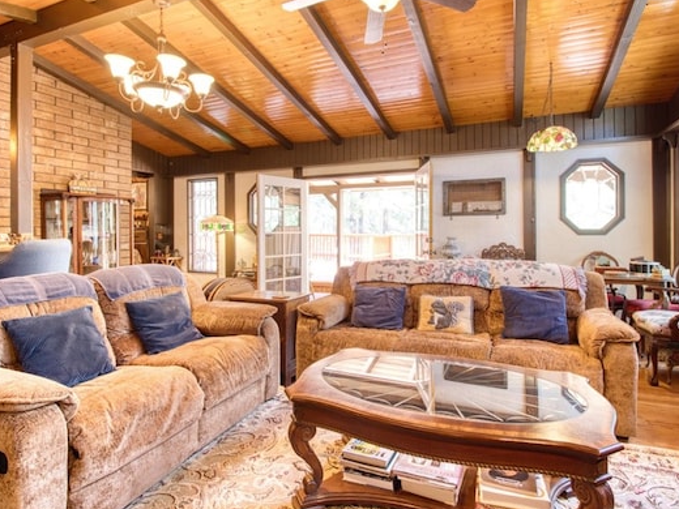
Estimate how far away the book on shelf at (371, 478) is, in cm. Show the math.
Edges: (342, 473), (394, 486)
True size ≈ 23.1 cm
Apparent size = √((394 - 342)² + (486 - 473)²) = 54 px
Focal length ≈ 420 px
Depth = focal length × true size / apparent size = 420 × 23.1 / 54 = 179.7 cm
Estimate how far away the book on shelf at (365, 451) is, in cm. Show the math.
Edges: (343, 448), (393, 459)
True size ≈ 22.6 cm
Apparent size = √((393 - 343)² + (459 - 448)²) = 51 px
Depth = focal length × true size / apparent size = 420 × 22.6 / 51 = 186.1 cm
